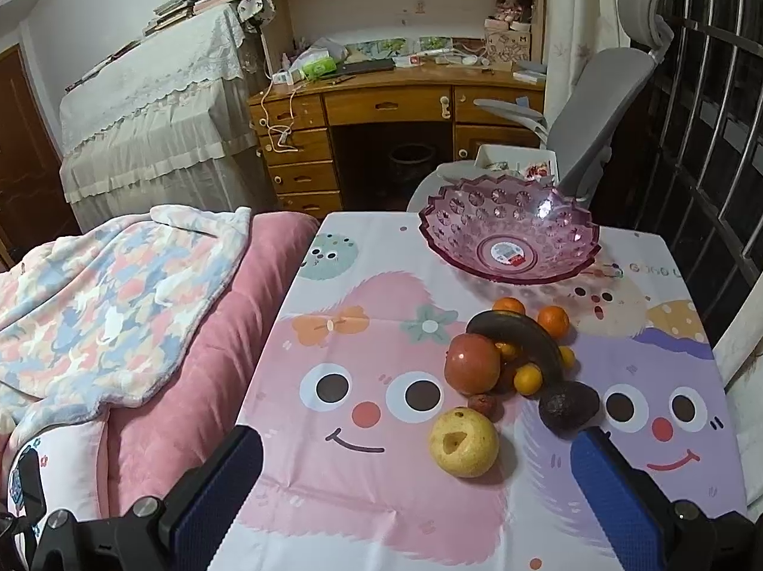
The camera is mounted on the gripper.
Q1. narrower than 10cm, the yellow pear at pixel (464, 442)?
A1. yes

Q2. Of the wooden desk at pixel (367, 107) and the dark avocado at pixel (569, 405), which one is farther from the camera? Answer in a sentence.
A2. Between the dark avocado at pixel (569, 405) and the wooden desk at pixel (367, 107), the more distant from the lens is the wooden desk.

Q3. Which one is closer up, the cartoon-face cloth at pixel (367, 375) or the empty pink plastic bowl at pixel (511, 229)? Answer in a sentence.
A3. Between the cartoon-face cloth at pixel (367, 375) and the empty pink plastic bowl at pixel (511, 229), the one more in the foreground is the cartoon-face cloth.

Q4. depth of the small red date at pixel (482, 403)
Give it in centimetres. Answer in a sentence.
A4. The z-distance from the camera to the small red date at pixel (482, 403) is 39.7cm.

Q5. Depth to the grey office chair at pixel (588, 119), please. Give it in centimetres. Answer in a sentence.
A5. Measured from the camera, the grey office chair at pixel (588, 119) is 68.7cm away.

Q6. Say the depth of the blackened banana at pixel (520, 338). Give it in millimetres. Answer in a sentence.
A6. The blackened banana at pixel (520, 338) lies at roughly 406mm from the camera.

